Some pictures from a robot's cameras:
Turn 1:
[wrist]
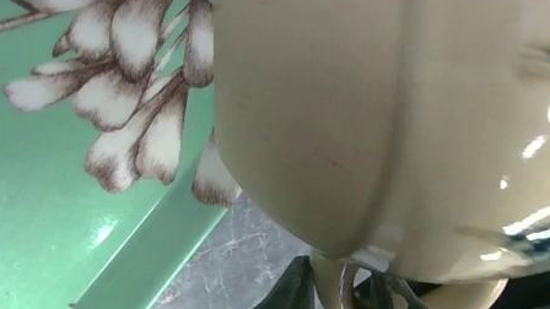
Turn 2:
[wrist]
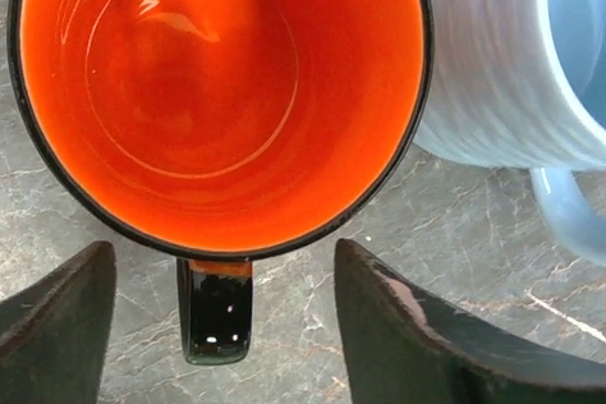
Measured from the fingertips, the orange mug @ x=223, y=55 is 71mm away.
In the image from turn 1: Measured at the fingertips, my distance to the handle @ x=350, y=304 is 21mm.
